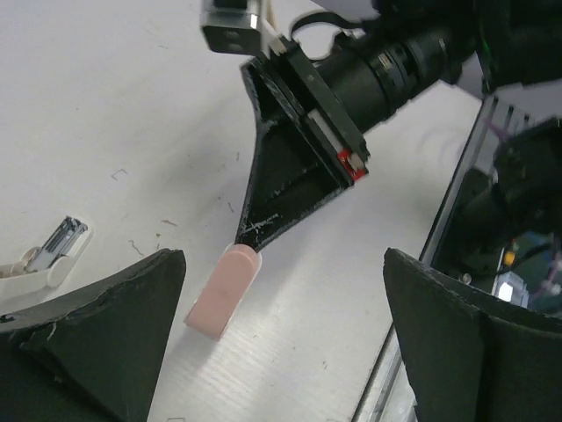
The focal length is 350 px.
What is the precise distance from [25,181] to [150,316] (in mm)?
291

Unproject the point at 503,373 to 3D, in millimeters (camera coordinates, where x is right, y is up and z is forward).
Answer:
(43, -31, 66)

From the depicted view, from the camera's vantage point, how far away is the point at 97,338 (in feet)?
0.27

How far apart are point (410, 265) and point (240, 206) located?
25.9 centimetres

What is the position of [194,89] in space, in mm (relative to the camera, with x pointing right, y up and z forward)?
(-109, 157, 431)

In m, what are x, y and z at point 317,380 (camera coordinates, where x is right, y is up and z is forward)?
(0.031, -0.141, 0.293)

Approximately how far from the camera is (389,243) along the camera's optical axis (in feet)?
1.25

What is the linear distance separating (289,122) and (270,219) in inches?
2.45

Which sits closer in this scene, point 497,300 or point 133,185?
point 497,300

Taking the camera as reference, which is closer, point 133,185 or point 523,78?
point 523,78

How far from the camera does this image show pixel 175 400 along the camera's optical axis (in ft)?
0.86

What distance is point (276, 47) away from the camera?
0.640 ft

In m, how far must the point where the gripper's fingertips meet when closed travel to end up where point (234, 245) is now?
0.07

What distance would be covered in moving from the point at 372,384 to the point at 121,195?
0.964ft

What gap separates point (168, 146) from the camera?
1.241 feet

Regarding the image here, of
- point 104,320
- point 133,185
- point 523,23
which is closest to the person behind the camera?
point 104,320

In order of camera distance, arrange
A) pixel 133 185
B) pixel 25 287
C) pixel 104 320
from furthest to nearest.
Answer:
pixel 133 185 → pixel 25 287 → pixel 104 320

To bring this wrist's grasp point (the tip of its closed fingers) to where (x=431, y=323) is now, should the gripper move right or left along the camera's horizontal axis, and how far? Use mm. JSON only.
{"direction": "right", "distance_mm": 44}

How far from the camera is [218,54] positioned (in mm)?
474

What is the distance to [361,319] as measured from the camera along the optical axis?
32.9 centimetres

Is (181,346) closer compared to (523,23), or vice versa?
(523,23)

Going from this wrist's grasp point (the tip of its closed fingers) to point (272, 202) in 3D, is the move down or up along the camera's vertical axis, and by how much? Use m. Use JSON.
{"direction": "up", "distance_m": 0.026}

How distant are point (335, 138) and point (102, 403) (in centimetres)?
16.8

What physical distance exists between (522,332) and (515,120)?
64.0 cm

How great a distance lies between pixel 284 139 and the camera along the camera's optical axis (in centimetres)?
22.0

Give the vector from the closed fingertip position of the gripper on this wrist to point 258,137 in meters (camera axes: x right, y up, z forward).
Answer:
(-0.015, 0.067, 0.070)

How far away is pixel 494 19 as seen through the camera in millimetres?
193
